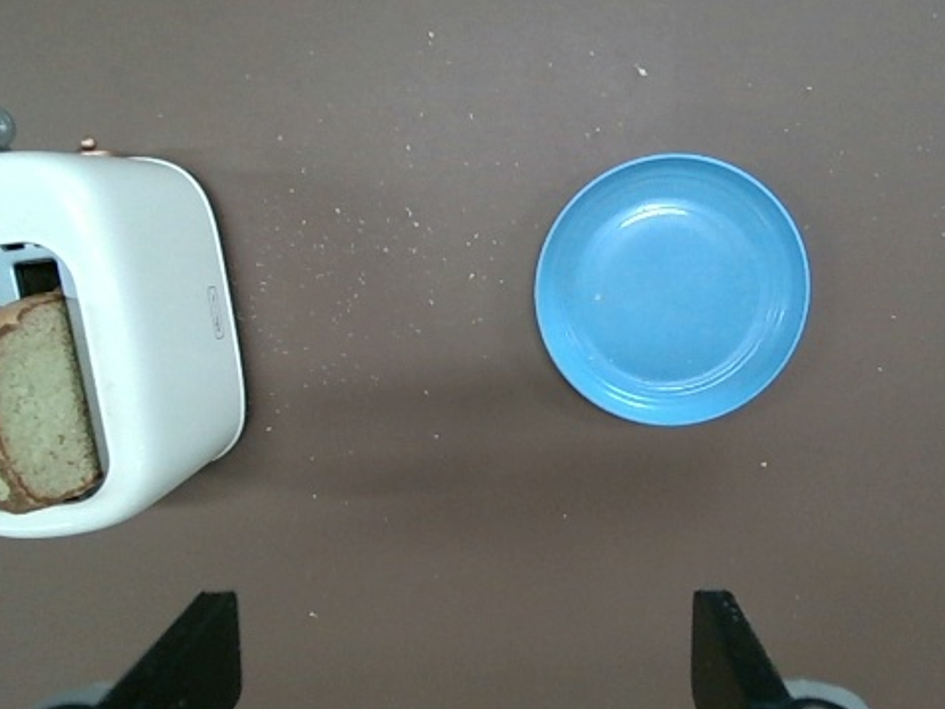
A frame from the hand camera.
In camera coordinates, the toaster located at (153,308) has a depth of 45.6 centimeters.
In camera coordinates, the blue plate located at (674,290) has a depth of 57.3 centimeters.
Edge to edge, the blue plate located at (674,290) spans 19.9 centimeters.
